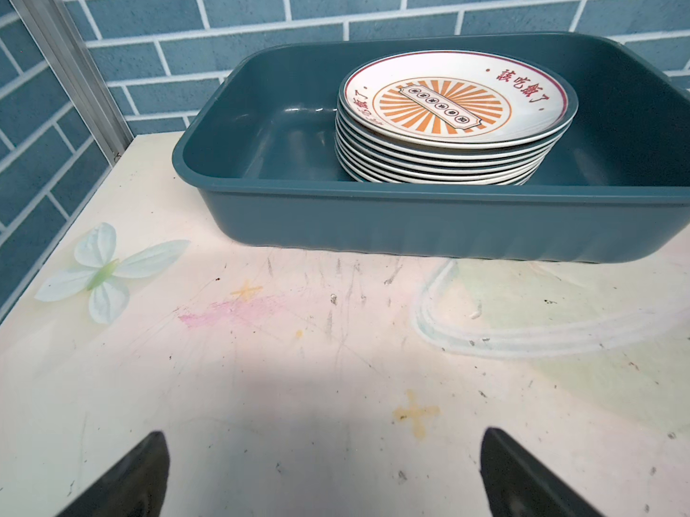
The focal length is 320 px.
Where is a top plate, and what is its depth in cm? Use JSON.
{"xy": [449, 97], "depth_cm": 28.5}
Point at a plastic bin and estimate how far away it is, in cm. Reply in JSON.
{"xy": [648, 157], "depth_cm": 24.1}
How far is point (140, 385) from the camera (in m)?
0.20
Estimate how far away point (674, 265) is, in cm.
22.1
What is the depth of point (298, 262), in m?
0.25
